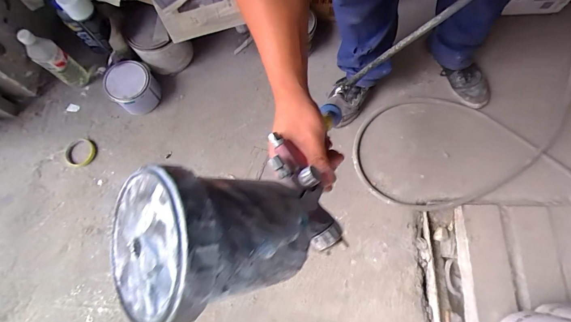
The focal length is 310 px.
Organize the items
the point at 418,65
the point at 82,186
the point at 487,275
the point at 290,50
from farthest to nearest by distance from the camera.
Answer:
the point at 418,65
the point at 82,186
the point at 487,275
the point at 290,50

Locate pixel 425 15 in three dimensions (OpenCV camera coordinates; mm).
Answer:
(545, -569, 1229)

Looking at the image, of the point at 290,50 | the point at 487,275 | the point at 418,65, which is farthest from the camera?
the point at 418,65

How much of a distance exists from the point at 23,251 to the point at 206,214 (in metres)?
0.964

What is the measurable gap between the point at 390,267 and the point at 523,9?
914 mm

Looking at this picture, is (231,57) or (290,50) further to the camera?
(231,57)

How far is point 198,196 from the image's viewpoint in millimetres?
177

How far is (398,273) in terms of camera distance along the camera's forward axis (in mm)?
807

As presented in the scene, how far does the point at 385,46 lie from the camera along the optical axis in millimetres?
794

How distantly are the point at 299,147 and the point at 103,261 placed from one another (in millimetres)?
772

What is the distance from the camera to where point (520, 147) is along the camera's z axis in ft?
2.854

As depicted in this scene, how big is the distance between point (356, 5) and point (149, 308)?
2.056 ft

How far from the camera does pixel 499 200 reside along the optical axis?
834 millimetres

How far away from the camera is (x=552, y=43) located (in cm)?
99.9

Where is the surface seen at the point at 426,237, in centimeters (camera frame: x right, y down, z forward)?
(38.0, 20.6, 84.6)

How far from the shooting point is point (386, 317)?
77.5cm

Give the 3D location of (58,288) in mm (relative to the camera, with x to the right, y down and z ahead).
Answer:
(-600, 337, 833)

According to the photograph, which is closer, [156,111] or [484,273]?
[484,273]

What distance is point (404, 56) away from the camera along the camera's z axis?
98.7 centimetres

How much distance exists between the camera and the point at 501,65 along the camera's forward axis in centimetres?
102.9

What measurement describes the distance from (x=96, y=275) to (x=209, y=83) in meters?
0.634

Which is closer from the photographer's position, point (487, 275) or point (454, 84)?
point (487, 275)

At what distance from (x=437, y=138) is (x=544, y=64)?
0.458 meters
